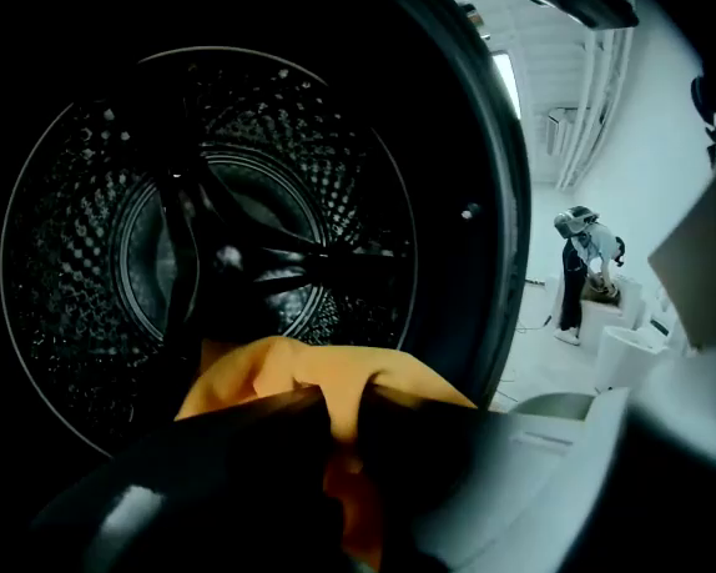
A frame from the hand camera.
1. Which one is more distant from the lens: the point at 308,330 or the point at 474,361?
The point at 308,330.
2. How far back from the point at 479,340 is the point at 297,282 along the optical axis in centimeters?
36.0 centimeters.
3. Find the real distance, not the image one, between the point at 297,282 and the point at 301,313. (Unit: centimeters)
9.6 centimeters.
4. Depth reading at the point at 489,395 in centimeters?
18.1 centimeters.
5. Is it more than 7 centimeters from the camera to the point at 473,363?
Yes.
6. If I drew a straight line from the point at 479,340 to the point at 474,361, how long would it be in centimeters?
1.9 centimeters.
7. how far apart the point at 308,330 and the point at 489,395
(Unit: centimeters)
46.5 centimeters.
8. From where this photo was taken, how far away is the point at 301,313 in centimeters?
53.2 centimeters.
